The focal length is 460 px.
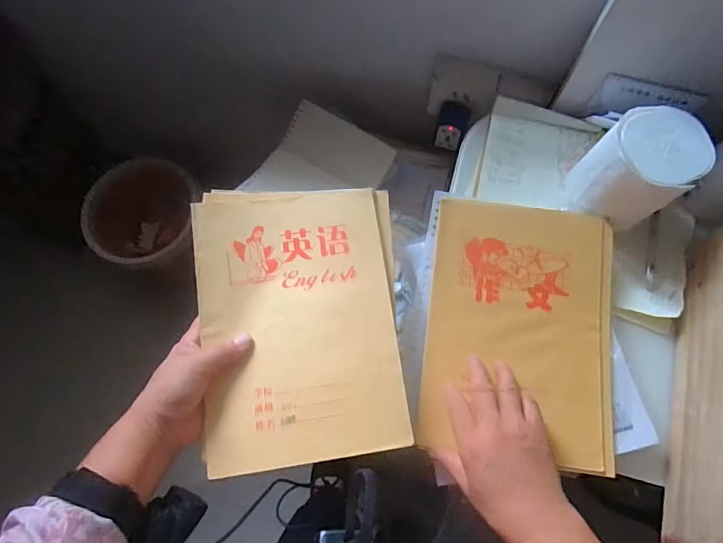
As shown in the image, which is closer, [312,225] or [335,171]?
[312,225]

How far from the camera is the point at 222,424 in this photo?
0.412 metres

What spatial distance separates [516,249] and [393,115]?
364 mm

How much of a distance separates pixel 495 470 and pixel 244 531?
0.479m

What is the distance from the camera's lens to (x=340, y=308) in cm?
44.5

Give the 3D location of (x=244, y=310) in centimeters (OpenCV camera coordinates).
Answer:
(-11.2, 3.7, 44.2)

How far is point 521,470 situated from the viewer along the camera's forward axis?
0.362m

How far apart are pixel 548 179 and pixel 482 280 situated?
0.543ft

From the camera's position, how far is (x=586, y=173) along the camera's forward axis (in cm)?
48.6

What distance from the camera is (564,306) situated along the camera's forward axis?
0.470m

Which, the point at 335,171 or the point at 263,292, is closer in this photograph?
the point at 263,292

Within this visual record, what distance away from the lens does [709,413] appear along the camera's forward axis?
41.6 centimetres

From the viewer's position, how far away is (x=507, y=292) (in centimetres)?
47.5

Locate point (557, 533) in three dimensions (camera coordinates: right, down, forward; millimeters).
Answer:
(146, 194, 339)

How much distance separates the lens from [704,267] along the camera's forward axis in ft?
1.536

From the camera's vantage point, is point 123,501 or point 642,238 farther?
point 642,238

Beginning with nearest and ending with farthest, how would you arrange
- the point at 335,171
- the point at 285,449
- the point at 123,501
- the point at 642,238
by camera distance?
1. the point at 123,501
2. the point at 285,449
3. the point at 642,238
4. the point at 335,171

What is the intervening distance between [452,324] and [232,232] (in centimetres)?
24.1

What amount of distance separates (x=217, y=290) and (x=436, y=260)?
0.732ft

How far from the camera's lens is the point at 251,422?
0.412 m

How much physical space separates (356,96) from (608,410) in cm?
56.7

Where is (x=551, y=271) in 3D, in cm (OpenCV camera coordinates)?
(20.0, -0.1, 47.6)

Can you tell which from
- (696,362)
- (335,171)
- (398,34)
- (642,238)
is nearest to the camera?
(696,362)
